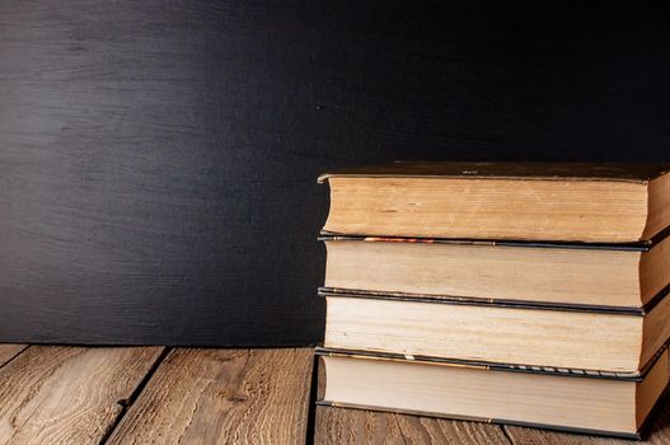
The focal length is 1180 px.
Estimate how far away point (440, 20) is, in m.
0.908
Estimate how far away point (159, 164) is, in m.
0.924
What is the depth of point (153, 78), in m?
0.918
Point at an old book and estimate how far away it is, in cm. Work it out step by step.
Pixel: (500, 270)
Opposite edges: (327, 265), (668, 277)
Apparent size = √((668 - 327)² + (277 - 265)²) = 341 px
True size ≈ 21.0 cm
Distance from the camera = focal length · true size / apparent size = 1180 · 21.0 / 341 = 72.7 cm
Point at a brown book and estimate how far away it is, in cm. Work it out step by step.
Pixel: (495, 392)
Opposite edges: (327, 379), (655, 402)
Apparent size = √((655 - 327)² + (402 - 379)²) = 329 px
True size ≈ 20.5 cm
Distance from the camera = focal length · true size / apparent size = 1180 · 20.5 / 329 = 73.5 cm
